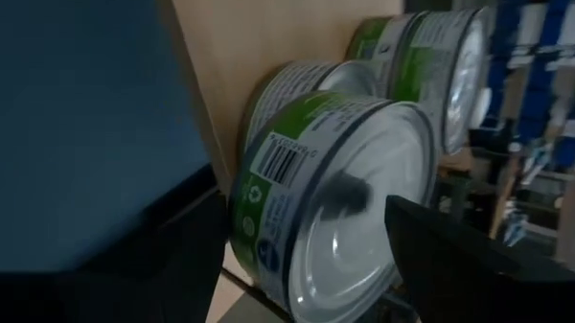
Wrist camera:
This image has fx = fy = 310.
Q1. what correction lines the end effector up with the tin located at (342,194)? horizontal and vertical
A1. Right by 1.1 cm; up by 0.8 cm.

